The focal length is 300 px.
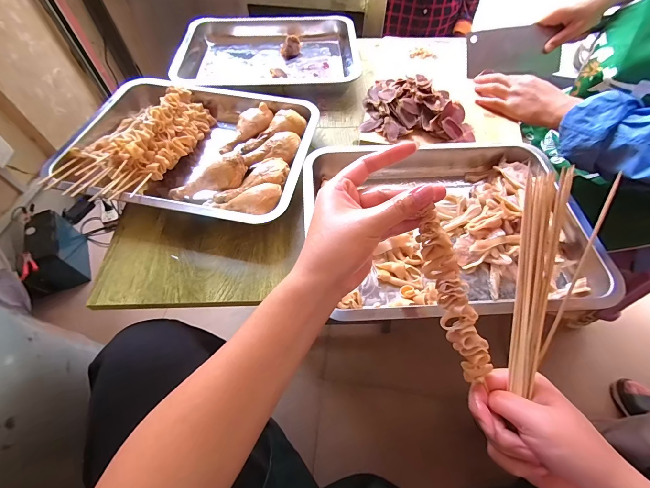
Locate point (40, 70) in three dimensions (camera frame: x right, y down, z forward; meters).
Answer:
(-0.865, -0.526, 0.915)

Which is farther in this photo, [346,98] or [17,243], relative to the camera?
[17,243]

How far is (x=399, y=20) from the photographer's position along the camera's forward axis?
48.53 inches

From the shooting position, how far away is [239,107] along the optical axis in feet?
1.886

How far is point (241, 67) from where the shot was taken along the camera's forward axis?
0.647 m

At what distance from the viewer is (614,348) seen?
887 millimetres

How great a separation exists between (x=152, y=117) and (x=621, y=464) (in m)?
0.637

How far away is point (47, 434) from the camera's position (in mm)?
423

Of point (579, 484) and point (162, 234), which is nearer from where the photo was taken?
point (579, 484)

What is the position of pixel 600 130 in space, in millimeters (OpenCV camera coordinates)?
(395, -163, 444)

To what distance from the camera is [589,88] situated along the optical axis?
0.534 m

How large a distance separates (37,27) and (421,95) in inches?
45.14

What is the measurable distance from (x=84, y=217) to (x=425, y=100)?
120.3 centimetres

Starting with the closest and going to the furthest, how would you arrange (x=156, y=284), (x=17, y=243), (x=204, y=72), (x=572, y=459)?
(x=572, y=459)
(x=156, y=284)
(x=204, y=72)
(x=17, y=243)

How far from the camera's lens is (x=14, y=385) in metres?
0.399

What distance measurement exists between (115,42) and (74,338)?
0.934 m

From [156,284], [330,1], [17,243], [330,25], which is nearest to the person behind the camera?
[156,284]

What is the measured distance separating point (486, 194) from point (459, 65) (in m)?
0.338

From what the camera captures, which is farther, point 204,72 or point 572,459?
point 204,72

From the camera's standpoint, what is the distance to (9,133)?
0.887 m

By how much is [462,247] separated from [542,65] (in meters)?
0.471

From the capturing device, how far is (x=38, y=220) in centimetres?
89.8

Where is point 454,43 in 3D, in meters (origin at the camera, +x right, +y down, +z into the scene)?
(0.273, -0.422, 0.647)
